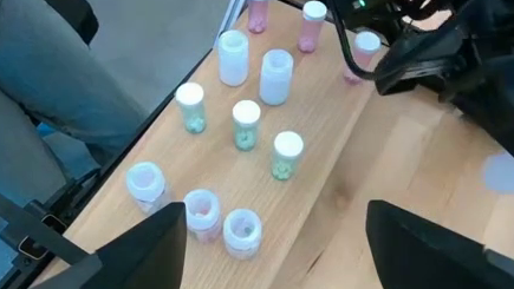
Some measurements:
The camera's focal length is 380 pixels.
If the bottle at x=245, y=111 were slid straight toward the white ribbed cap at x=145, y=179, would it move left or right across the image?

left

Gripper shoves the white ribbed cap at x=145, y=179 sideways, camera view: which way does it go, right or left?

left

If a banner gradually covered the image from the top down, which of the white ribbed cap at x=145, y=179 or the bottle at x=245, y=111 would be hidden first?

the bottle

